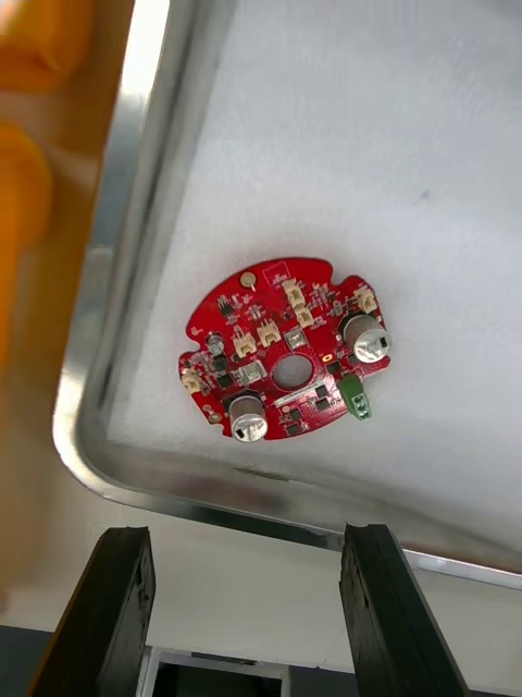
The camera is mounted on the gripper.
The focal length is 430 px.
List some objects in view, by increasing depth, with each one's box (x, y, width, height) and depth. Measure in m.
metal tray: [53, 0, 469, 588]; 0.141 m
orange plastic object: [0, 0, 94, 91]; 0.149 m
red circuit board: [179, 257, 210, 183]; 0.176 m

